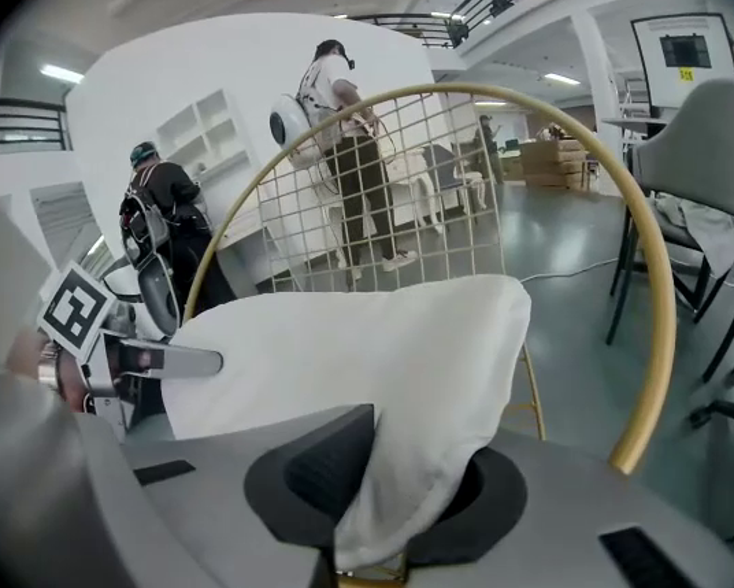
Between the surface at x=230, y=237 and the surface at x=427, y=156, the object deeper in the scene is the surface at x=427, y=156.
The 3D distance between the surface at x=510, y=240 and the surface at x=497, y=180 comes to 3.39 m.
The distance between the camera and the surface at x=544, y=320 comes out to 0.64 m.
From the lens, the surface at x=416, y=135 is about 1.78 m away.
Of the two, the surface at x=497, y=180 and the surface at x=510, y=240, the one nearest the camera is the surface at x=510, y=240.
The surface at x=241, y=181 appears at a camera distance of 1.64 m.
